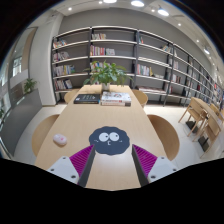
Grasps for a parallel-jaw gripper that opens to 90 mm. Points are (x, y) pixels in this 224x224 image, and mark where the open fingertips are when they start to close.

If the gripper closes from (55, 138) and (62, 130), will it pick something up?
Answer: No

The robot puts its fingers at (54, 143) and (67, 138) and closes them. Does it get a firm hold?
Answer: Yes

